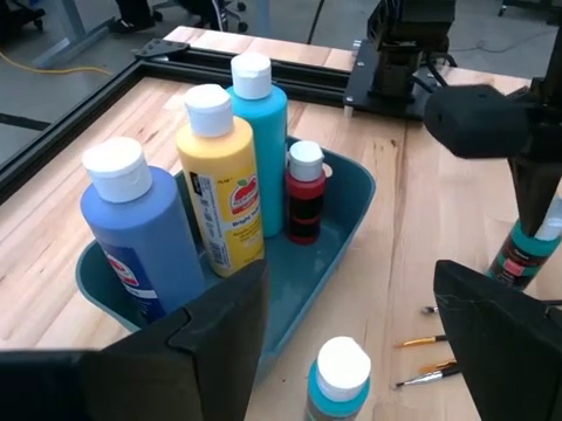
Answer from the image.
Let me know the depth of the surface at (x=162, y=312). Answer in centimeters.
Approximately 26.7 cm.
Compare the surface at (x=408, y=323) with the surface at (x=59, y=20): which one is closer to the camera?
The surface at (x=408, y=323).
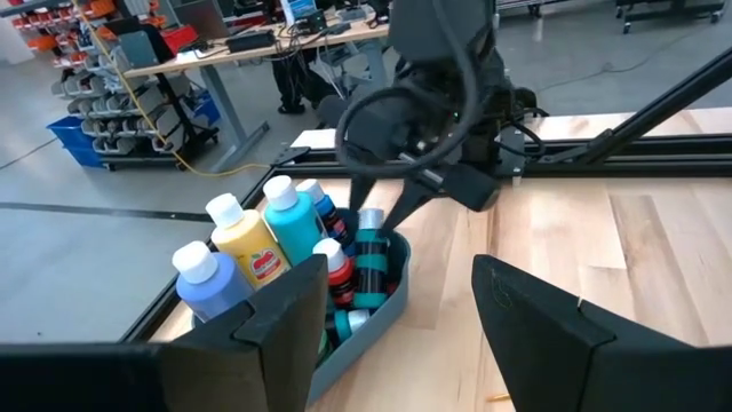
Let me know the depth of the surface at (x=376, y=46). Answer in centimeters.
Approximately 211.2 cm.
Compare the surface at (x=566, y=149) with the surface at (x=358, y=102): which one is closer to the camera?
The surface at (x=358, y=102).
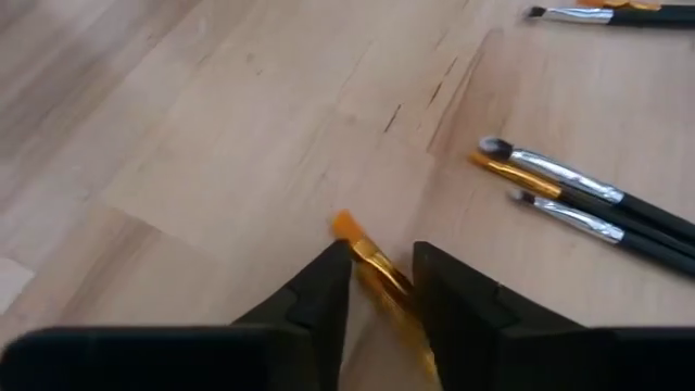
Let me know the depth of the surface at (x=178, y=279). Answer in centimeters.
Approximately 9.0 cm.
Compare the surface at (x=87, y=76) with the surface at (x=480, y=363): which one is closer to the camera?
The surface at (x=480, y=363).
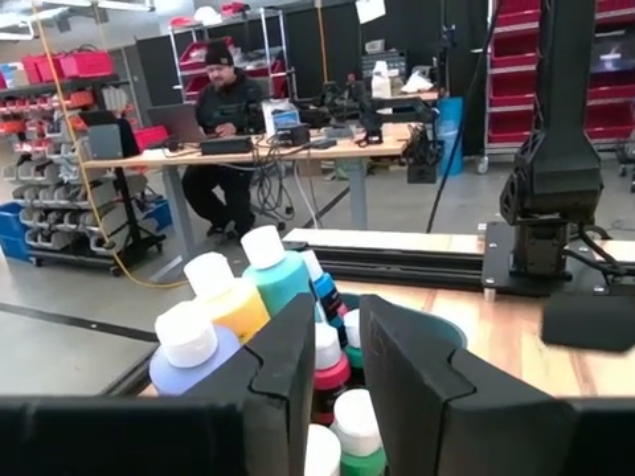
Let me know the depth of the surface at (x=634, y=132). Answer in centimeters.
Approximately 358.7 cm.
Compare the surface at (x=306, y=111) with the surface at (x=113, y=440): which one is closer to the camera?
The surface at (x=113, y=440).
